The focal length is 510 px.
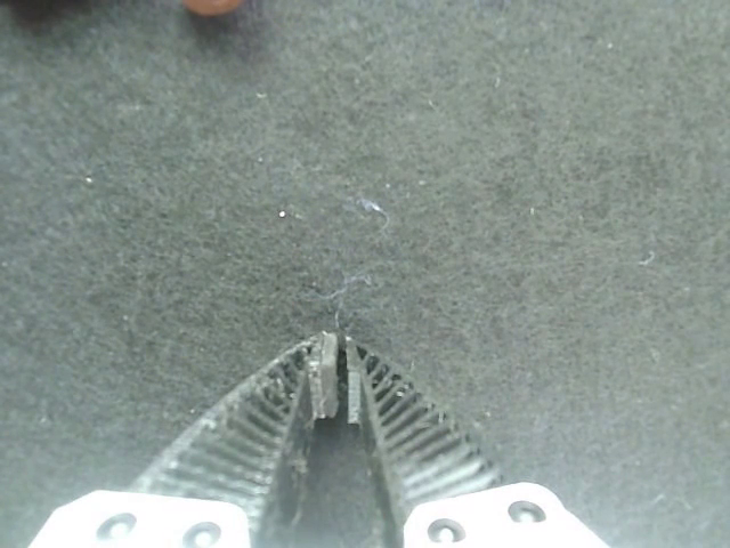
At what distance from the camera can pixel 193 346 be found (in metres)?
0.14

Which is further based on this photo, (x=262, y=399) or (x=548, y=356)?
(x=548, y=356)

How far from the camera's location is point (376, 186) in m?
0.14

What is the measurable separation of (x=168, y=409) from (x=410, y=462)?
80 millimetres

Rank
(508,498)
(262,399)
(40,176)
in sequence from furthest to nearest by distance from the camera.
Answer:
1. (40,176)
2. (262,399)
3. (508,498)

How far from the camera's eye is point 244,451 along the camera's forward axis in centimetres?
8.9

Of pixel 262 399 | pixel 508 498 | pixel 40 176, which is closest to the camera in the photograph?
pixel 508 498

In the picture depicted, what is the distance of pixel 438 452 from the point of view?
9.0 cm

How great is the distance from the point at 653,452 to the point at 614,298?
45 mm

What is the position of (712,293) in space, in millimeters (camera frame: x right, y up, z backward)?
(93, -5, -143)

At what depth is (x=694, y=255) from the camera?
0.467ft

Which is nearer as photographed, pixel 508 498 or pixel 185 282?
pixel 508 498

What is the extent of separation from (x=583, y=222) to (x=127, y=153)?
123 mm

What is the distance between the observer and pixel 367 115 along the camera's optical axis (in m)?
0.14

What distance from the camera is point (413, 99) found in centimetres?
13.8

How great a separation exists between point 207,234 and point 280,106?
0.04 meters

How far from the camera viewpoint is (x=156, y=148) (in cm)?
13.5

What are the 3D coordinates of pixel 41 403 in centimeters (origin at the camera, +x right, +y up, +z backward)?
(-8.9, -3.4, -13.6)

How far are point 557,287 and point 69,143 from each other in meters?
0.14

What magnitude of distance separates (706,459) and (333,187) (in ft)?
0.42

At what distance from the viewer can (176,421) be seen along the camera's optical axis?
138 millimetres

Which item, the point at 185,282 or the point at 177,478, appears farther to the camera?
the point at 185,282

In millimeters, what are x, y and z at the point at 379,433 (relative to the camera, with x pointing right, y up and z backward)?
(0, -29, -95)
